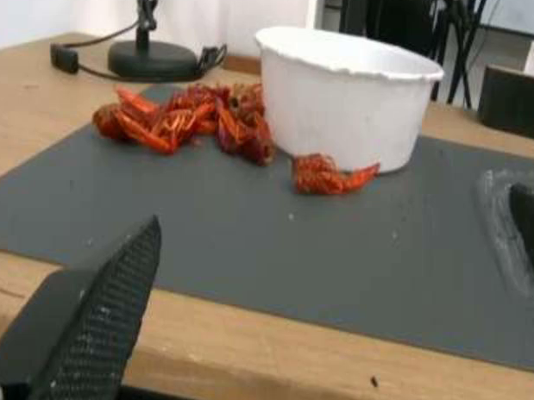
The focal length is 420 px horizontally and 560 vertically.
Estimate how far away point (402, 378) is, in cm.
23.7
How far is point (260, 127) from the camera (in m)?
0.456
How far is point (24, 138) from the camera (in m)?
0.427
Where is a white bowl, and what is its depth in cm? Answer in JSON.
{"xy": [347, 95], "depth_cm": 41.9}
